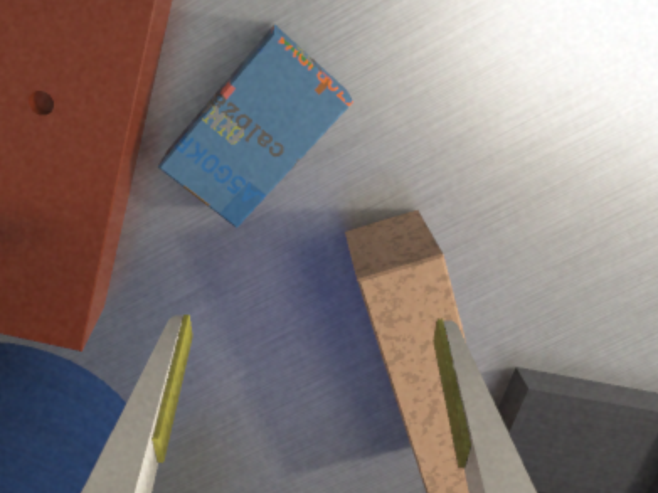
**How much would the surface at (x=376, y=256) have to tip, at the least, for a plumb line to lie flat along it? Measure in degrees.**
0°

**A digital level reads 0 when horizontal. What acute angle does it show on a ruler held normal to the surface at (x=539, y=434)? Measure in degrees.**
90°

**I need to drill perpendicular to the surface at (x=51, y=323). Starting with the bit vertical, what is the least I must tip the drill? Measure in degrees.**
0°

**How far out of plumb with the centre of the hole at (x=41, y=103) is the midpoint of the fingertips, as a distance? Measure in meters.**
0.08 meters

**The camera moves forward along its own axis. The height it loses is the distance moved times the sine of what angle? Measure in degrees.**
64°

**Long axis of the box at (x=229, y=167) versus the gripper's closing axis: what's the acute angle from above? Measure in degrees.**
49°

